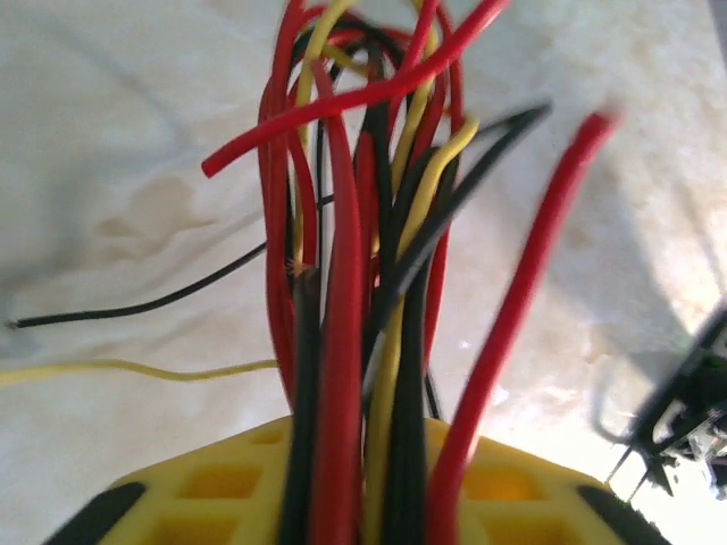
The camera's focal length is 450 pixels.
How far apart, point to point, are the surface at (x=350, y=179) and the surface at (x=347, y=520)? [cm] No need to be exact.
Answer:
5 centimeters.
what is distance of the surface at (x=116, y=523) to the camera
[cm] No need to be exact.
Answer:
6 centimeters.
Does the surface at (x=608, y=23) appear deeper in the image than the surface at (x=350, y=179)? (Y/N)
Answer:
Y.
Distance of the surface at (x=347, y=520) from camera < 9 centimeters? (Y/N)
Answer:
Y.
Along the camera's depth axis, how much farther is the surface at (x=673, y=234) than the surface at (x=250, y=340)? [cm] No need to be exact.
Answer:
19 centimeters.
The surface at (x=175, y=164) is how far from the camera? [cm] No need to be exact.
Answer:
19 centimeters.
